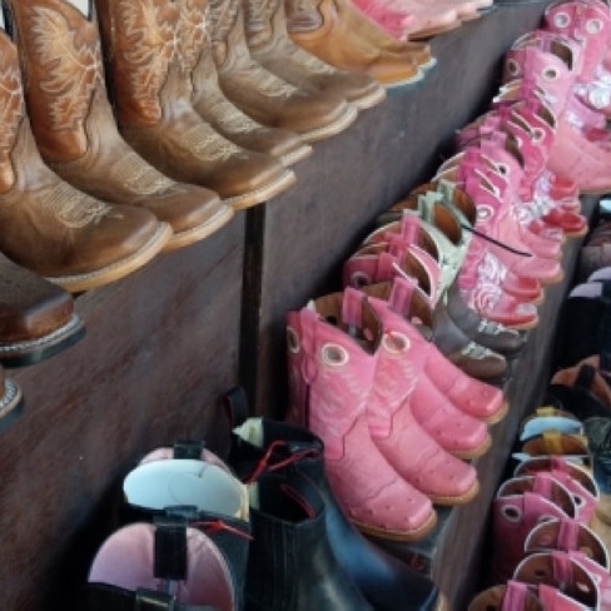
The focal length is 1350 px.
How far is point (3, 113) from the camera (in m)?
0.95
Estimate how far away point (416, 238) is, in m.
1.40
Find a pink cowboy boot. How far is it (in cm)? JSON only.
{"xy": [344, 417], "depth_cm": 122.2}
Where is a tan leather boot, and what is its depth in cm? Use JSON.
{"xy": [14, 158], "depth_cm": 97.2}
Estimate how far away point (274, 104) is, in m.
1.24
